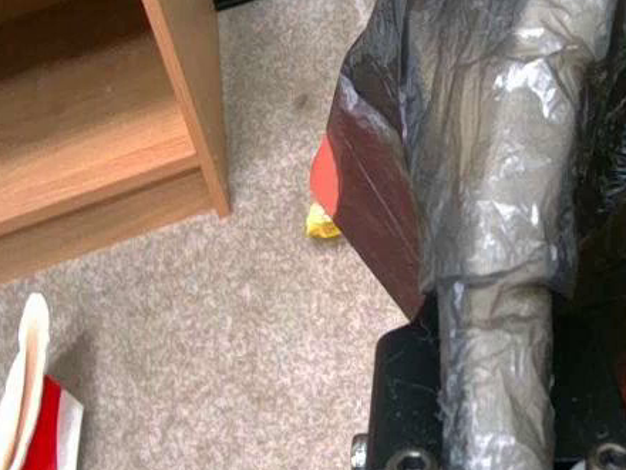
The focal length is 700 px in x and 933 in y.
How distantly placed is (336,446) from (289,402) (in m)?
0.055

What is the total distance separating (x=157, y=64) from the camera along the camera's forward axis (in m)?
0.794

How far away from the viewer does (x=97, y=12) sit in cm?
88.2

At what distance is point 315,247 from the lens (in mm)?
687

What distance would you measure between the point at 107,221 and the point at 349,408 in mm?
307

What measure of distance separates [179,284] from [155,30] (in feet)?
0.606

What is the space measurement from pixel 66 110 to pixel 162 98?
0.109 meters

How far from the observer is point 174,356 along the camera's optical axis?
0.655 m

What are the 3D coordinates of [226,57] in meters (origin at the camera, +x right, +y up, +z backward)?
(-0.103, 0.165, -0.894)

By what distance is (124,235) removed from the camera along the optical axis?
0.752 metres

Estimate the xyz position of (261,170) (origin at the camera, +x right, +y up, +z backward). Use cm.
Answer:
(-5.2, 5.2, -76.6)

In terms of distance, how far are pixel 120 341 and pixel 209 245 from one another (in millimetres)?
109

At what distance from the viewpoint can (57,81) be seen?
32.29 inches

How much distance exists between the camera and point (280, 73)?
855 millimetres

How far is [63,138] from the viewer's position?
2.500ft

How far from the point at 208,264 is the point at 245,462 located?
18.2 cm

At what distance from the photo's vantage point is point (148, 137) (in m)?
0.730

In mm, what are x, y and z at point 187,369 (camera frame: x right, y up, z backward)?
(-109, -91, -643)
